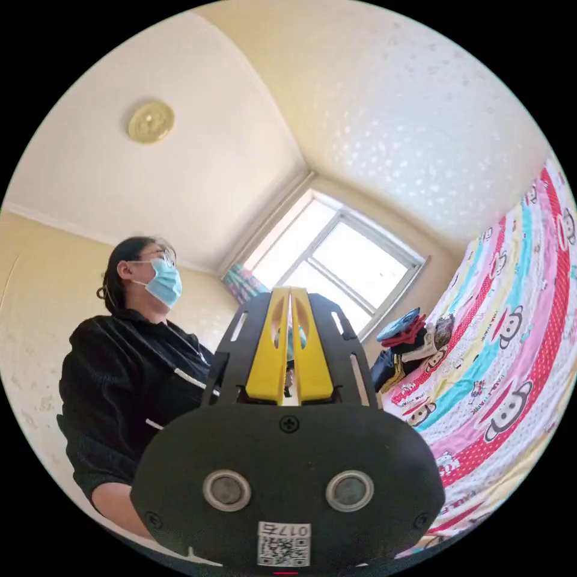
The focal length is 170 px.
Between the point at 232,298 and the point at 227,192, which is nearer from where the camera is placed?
the point at 227,192

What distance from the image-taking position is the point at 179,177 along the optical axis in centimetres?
122.3

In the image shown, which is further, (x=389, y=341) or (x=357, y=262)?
(x=357, y=262)

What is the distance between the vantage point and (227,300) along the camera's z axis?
7.390 feet

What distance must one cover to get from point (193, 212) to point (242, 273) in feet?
3.490

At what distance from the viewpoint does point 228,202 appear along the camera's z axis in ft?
6.023

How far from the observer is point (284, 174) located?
196.4 cm

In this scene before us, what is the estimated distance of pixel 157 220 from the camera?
1388 mm

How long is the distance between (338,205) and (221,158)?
155.6cm

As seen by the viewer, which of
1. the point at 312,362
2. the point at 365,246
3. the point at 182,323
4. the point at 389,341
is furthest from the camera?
the point at 365,246

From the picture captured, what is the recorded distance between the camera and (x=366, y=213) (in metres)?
1.780

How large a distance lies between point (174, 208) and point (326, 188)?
6.406ft

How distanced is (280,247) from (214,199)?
116.5cm

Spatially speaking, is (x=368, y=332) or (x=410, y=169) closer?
(x=410, y=169)

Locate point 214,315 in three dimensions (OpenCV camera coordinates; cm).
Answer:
(-84.5, 24.7, 182.8)

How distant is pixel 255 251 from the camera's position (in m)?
2.462

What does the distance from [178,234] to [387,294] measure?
2.586 metres

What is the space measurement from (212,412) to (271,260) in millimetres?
2522

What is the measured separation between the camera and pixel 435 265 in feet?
4.502

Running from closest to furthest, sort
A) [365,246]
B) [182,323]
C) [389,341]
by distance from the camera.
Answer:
1. [389,341]
2. [182,323]
3. [365,246]

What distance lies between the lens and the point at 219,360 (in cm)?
7.0

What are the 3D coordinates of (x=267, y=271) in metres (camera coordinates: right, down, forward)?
(-0.305, -0.328, 2.497)

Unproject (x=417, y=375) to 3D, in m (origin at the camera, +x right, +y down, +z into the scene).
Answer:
(0.714, 0.448, 0.696)
